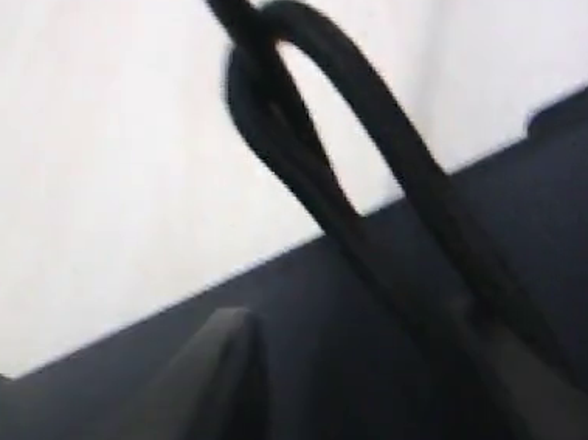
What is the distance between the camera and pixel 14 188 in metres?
0.293

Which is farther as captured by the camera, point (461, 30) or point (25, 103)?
point (25, 103)

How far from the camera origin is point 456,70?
0.248 metres

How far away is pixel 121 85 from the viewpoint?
0.295 metres

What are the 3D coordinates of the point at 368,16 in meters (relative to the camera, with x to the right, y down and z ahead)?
(0.027, -0.073, 0.269)

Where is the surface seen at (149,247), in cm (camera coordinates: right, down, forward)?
(-4.9, 0.9, 26.3)

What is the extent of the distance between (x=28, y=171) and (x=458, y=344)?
224 mm

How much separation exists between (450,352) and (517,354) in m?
0.024

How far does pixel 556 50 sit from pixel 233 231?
4.72 inches

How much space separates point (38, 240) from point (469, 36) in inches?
6.59

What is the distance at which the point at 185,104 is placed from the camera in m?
0.282

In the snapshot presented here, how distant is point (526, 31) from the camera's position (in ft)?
0.803

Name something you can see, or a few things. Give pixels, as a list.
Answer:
- cord (292, 104)

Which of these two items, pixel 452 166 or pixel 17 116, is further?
pixel 17 116

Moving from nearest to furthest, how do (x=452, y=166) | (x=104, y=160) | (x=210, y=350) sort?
(x=210, y=350)
(x=452, y=166)
(x=104, y=160)

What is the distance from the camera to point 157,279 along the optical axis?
25.7 centimetres

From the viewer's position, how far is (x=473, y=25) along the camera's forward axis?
0.829 feet

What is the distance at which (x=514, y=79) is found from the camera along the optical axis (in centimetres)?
24.0
